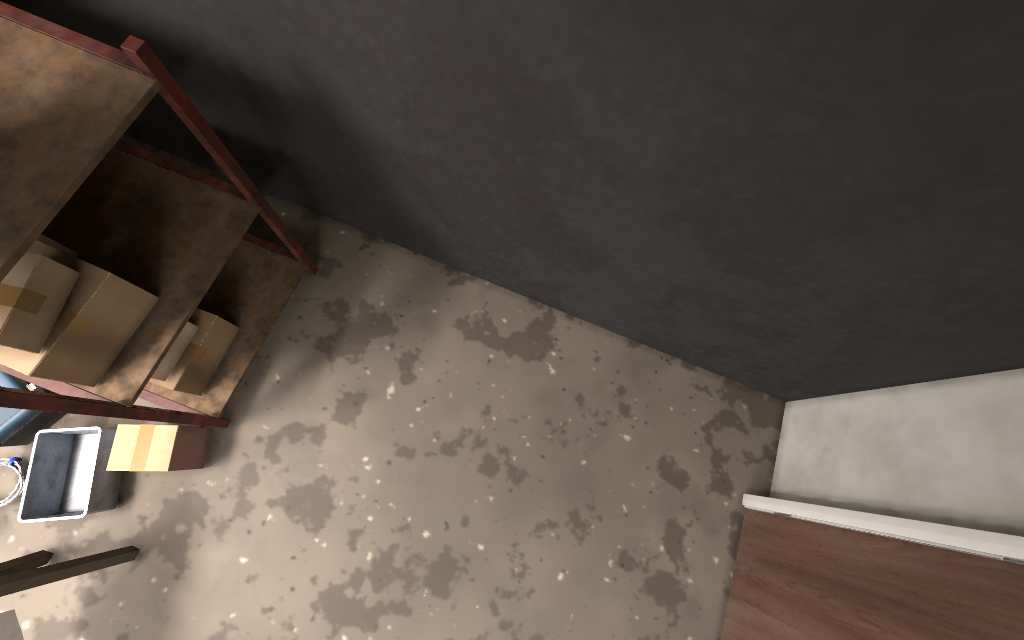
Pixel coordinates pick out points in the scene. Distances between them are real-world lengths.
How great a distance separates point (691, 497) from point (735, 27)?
1859mm

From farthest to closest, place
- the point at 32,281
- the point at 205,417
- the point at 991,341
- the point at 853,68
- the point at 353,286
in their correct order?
the point at 353,286
the point at 205,417
the point at 991,341
the point at 32,281
the point at 853,68

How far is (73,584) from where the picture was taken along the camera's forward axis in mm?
1630

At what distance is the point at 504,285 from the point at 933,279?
1.504 m

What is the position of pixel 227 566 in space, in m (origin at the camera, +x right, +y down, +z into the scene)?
(-1.102, 0.955, 1.704)

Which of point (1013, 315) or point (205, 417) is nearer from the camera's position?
point (1013, 315)

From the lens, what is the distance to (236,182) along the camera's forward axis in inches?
53.56

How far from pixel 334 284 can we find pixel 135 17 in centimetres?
109.4

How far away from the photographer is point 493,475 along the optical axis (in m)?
1.916

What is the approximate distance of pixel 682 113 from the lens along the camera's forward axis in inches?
36.08

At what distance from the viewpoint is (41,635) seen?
1.577 metres

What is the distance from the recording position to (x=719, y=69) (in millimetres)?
805

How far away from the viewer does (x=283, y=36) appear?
1.137 meters

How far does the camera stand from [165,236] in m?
1.411

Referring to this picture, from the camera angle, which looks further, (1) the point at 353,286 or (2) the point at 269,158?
(1) the point at 353,286

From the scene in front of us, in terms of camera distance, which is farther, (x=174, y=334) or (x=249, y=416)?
(x=249, y=416)

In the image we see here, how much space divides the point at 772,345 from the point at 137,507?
2551 mm

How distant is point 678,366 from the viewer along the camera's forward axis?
7.098 ft

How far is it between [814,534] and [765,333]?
2.449 feet

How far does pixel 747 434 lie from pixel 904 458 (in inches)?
25.55

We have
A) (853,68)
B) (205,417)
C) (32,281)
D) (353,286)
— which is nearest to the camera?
(853,68)

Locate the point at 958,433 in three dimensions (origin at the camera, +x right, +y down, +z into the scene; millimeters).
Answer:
(1388, 353, 1367)

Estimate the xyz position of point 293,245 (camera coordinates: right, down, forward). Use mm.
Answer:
(-886, -302, 1784)
